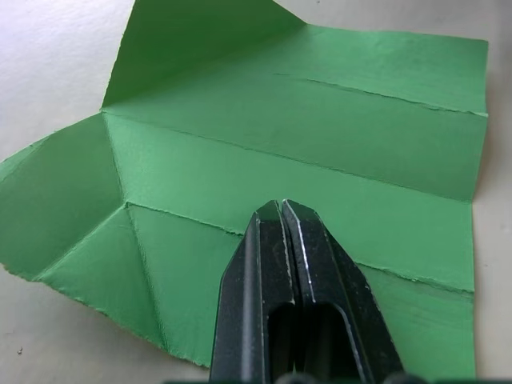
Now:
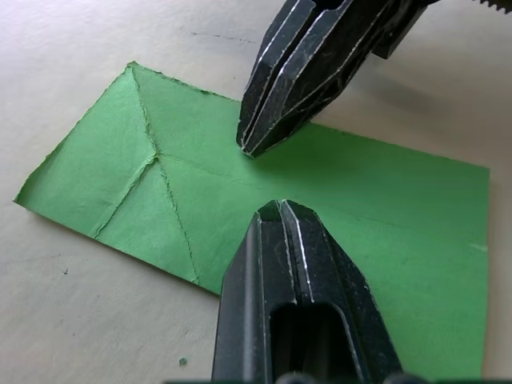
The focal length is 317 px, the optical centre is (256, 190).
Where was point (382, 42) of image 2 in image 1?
hidden
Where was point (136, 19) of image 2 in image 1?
[97, 56]
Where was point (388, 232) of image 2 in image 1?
hidden
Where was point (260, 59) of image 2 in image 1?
moved
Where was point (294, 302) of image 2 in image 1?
on the gripper
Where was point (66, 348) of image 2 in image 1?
out of view
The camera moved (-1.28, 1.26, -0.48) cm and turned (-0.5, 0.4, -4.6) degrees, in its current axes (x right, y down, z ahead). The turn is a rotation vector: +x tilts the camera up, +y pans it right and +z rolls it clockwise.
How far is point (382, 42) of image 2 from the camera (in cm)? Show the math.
Same point in image 1: hidden, so can't triangulate
Estimated depth ≈ 11.6 cm
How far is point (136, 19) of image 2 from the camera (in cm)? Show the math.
Same point in image 1: (97, 56)
Lens distortion: small
Corrected for the turn = (97, 56) rotated by (0.5, -0.4, 4.6) degrees = (105, 40)
Disparity in x = 105 − 136 = -31 px
Pixels from centre = 105 − 256 = -151 px
Depth = (focal length × move right − pixels from centre × move ahead) / disparity = (317 × (-1.28) − (-151) × (-0.48)) / (-31) = (-405.76 − 72.48) / (-31) = -478.24 / (-31) = 15.4 cm
